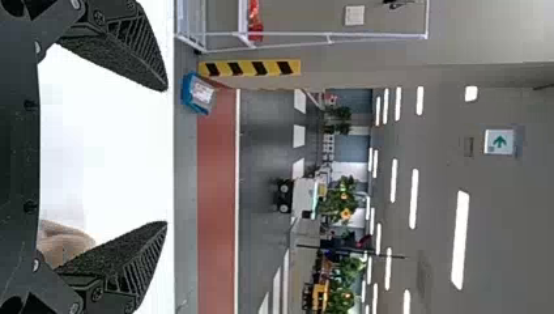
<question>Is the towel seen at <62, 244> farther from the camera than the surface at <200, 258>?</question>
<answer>Nope.</answer>
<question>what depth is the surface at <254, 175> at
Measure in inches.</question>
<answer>About 149 inches.</answer>
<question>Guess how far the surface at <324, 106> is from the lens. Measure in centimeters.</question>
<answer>About 1468 centimeters.</answer>
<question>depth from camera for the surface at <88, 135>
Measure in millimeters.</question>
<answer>About 367 millimeters.</answer>
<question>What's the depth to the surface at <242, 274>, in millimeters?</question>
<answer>About 3454 millimeters.</answer>
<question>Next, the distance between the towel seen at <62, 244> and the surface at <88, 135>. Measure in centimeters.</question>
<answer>About 14 centimeters.</answer>
